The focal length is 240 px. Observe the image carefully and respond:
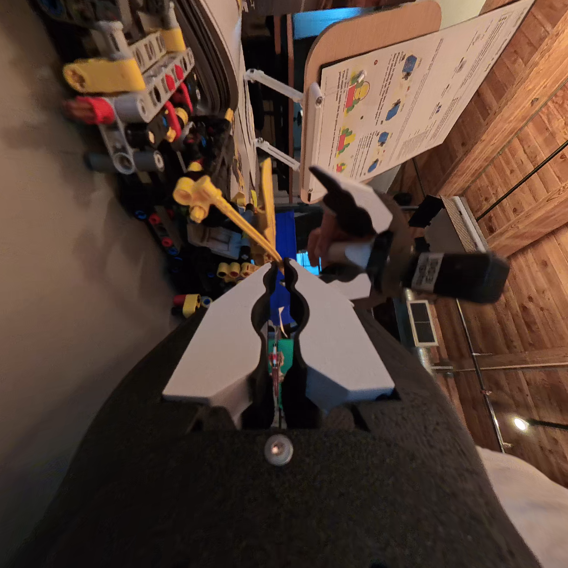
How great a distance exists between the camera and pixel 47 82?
0.077 metres

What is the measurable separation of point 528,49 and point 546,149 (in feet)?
3.865

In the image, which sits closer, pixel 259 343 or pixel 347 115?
pixel 259 343

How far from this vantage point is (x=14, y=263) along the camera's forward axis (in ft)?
0.218

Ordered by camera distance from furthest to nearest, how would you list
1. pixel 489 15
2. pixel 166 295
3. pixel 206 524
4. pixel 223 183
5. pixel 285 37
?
1. pixel 285 37
2. pixel 489 15
3. pixel 166 295
4. pixel 223 183
5. pixel 206 524

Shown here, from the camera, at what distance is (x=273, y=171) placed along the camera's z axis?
7.391 ft

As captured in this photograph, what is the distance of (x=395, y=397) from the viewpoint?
0.064 m

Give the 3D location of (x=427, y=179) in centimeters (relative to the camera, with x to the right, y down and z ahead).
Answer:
(268.3, -195.2, 444.2)

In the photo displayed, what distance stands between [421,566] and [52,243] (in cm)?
11.9

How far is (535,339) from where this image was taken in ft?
8.543

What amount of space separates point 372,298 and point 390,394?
191 millimetres

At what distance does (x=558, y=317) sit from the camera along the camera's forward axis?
93.95 inches

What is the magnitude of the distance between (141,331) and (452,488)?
5.15 inches

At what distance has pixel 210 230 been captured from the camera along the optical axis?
0.479ft

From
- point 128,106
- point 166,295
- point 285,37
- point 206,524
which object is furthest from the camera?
point 285,37

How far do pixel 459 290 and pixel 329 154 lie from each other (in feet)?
1.346

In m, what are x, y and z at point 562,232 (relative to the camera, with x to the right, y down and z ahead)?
(2.754, -0.508, 2.354)

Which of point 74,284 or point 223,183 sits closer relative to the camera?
point 74,284

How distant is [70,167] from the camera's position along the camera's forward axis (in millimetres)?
85

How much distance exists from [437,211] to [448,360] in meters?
3.801

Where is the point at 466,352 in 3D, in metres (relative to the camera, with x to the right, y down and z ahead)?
(2.685, 1.004, 3.497)

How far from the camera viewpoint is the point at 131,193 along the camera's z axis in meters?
0.104

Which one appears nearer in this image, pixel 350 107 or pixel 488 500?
pixel 488 500
